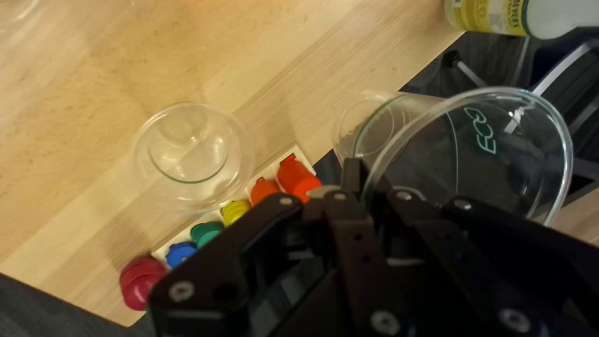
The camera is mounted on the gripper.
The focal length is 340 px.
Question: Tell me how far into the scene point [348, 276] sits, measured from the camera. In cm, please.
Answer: roughly 8.0 cm

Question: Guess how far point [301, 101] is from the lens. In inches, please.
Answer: roughly 16.3 in

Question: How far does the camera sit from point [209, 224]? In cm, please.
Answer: roughly 43.2 cm

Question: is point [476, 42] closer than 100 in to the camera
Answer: yep

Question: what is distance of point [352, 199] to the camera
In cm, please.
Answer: roughly 12.2 cm

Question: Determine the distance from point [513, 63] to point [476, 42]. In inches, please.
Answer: roughly 9.6 in

